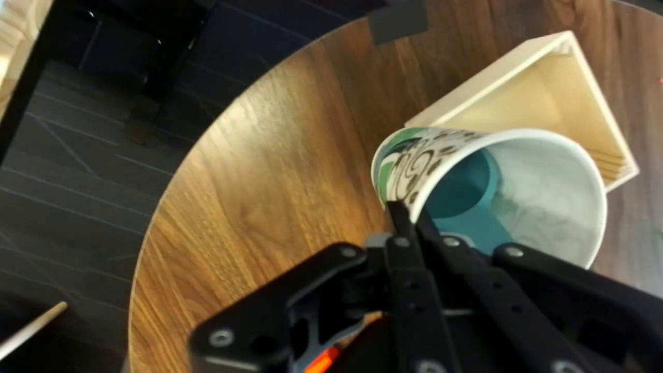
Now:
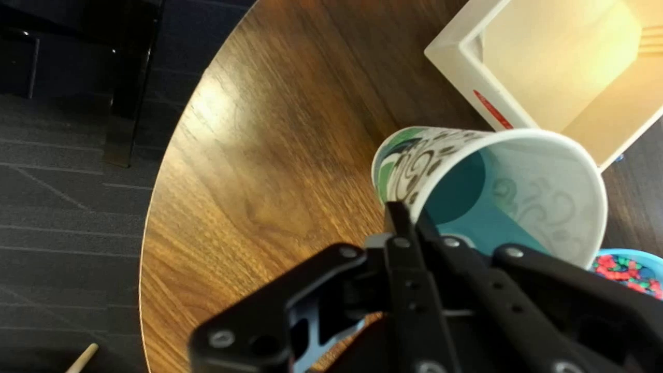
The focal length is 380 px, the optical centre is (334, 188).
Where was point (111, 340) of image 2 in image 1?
[82, 302]
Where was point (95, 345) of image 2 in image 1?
[65, 304]
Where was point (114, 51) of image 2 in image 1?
[159, 41]
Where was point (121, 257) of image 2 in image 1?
[113, 226]
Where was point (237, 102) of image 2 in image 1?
[255, 127]
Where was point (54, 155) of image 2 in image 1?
[78, 118]
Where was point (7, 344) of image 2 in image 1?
out of view
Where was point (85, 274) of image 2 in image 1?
[75, 233]
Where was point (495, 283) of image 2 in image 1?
on the gripper
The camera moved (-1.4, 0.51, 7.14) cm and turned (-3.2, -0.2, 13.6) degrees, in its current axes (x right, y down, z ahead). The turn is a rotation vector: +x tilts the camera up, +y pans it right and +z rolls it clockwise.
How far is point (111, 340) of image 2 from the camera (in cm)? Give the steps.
Same point in image 1: (82, 302)
Lens distortion: small
Corrected for the turn = (82, 302) rotated by (3.2, 0.2, -13.6) degrees = (119, 334)
Parallax in x = 119 − 111 = 8 px, too small to triangulate
Depth ≈ 130.5 cm
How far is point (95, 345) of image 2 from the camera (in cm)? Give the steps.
Same point in image 1: (65, 304)
Lens distortion: small
Corrected for the turn = (65, 304) rotated by (3.2, 0.2, -13.6) degrees = (104, 339)
Parallax in x = 104 − 95 = 9 px, too small to triangulate
Depth ≈ 130.0 cm
